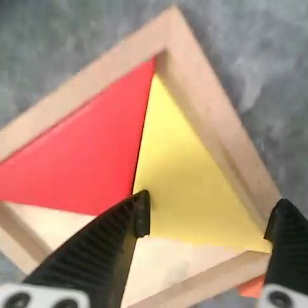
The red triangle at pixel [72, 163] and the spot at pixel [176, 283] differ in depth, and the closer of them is the red triangle at pixel [72, 163].
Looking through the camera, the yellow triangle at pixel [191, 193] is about 12.7 cm away.
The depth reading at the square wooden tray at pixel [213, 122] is 11.2 cm.
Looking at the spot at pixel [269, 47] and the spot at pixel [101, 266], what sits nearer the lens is the spot at pixel [101, 266].
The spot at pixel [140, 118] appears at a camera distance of 11.2 cm.
